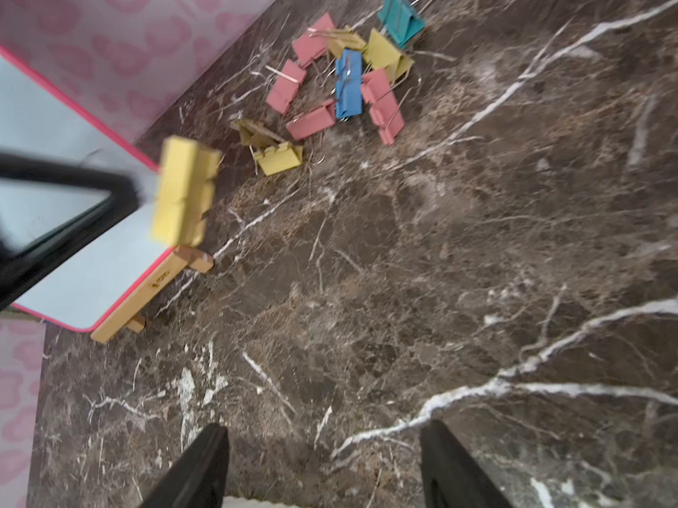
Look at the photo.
Q1. Determine whether the spot at (216, 448) is located at a distance greater than 6 centimetres from the camera.
A1. yes

Q2. Less than 80 centimetres from the camera: is that where the spot at (208, 300) is?
A2. yes

Q3. the camera and the spot at (644, 167) less than 8.3 centimetres apart?
A3. no

